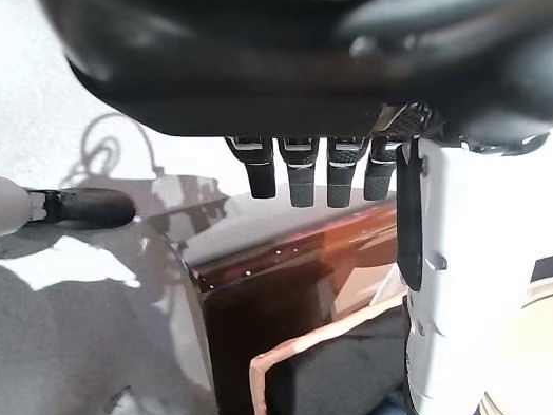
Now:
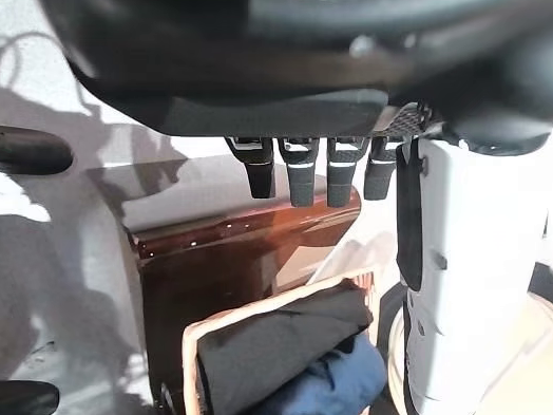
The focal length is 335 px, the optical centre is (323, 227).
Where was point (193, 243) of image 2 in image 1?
[248, 272]
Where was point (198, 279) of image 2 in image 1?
[260, 309]
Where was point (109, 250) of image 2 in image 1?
[173, 291]
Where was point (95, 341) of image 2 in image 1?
[167, 383]
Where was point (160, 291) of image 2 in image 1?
[223, 325]
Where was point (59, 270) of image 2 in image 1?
[130, 315]
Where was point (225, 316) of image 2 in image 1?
[290, 345]
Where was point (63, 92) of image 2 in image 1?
[122, 148]
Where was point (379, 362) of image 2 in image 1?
hidden
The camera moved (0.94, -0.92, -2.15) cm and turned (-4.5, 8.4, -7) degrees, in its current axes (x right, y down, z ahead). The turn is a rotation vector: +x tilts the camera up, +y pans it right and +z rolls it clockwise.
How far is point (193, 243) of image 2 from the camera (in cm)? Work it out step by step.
In image 1: (248, 272)
Lens distortion: small
Corrected for the turn = (248, 272) rotated by (4.5, -8.4, 7) degrees = (191, 234)
Parallax in y = 234 − 243 = -9 px, too small to triangulate
Depth by eye ≈ 30.8 cm
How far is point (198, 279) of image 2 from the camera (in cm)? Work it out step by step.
In image 1: (260, 309)
Lens distortion: small
Corrected for the turn = (260, 309) rotated by (4.5, -8.4, 7) degrees = (200, 273)
Parallax in y = 273 − 279 = -6 px, too small to triangulate
Depth by eye ≈ 33.4 cm
